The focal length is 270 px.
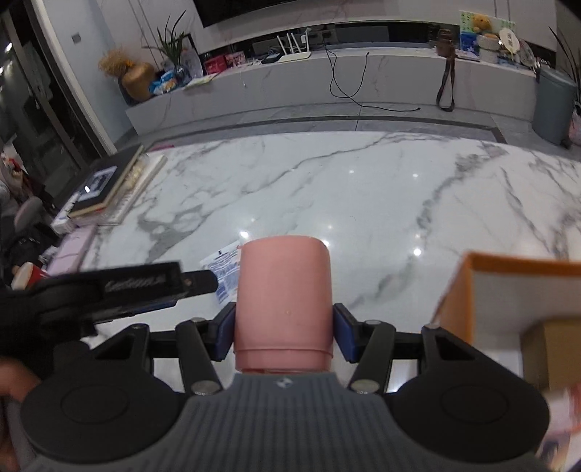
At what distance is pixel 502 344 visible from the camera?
179 millimetres

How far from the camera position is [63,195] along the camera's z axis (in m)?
1.793

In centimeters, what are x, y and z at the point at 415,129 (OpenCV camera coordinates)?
(64.4, -57.4, 116.5)

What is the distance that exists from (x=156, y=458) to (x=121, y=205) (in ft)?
1.874

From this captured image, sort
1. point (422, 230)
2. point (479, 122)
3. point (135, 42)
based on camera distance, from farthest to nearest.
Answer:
point (135, 42) → point (479, 122) → point (422, 230)

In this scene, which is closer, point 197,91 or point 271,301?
point 271,301

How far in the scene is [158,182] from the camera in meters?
0.526

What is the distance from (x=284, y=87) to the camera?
1.525 metres

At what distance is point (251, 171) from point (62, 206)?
224.5cm

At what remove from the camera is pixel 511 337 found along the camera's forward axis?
178mm

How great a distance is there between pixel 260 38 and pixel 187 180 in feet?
5.441

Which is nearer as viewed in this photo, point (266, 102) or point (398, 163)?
point (398, 163)

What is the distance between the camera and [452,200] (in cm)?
30.3

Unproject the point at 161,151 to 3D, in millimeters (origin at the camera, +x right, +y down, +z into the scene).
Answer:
(-333, -247, 645)

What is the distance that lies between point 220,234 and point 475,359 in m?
0.344

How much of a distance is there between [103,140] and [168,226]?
97.49 inches

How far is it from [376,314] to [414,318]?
38mm

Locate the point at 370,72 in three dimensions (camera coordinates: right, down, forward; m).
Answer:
(0.478, -0.976, 1.278)

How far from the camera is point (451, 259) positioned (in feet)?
0.833

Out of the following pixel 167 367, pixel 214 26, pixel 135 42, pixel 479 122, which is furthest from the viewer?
pixel 135 42

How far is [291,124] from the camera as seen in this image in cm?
145.9

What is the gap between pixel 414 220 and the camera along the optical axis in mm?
299

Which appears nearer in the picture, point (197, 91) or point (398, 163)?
point (398, 163)
